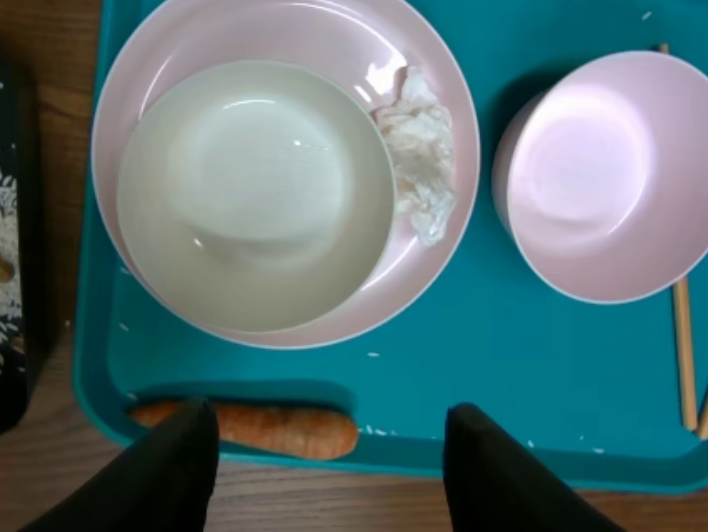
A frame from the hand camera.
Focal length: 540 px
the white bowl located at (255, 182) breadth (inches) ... 4.8
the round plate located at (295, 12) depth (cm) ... 25.7
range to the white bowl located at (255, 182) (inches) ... 10.8
